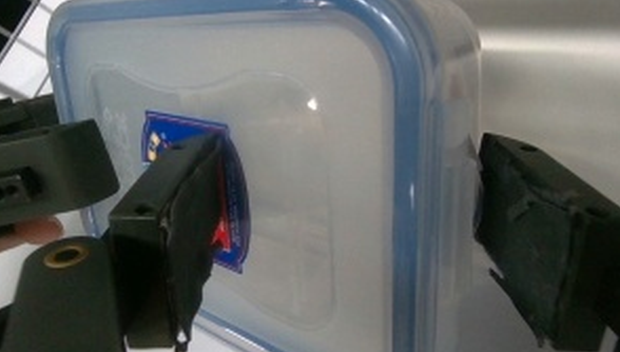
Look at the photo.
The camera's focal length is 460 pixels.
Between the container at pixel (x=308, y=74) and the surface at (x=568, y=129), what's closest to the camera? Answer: the container at pixel (x=308, y=74)
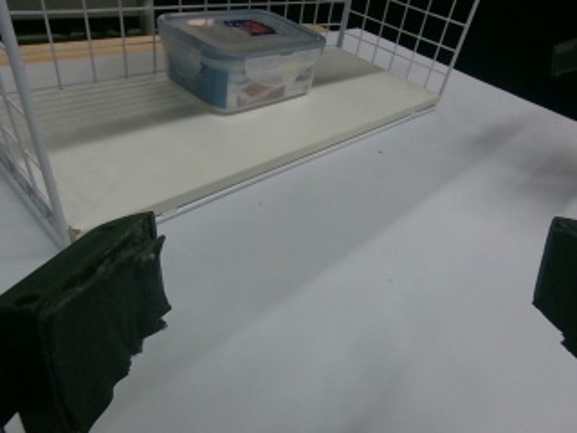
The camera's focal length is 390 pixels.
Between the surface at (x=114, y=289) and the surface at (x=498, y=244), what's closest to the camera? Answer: the surface at (x=114, y=289)
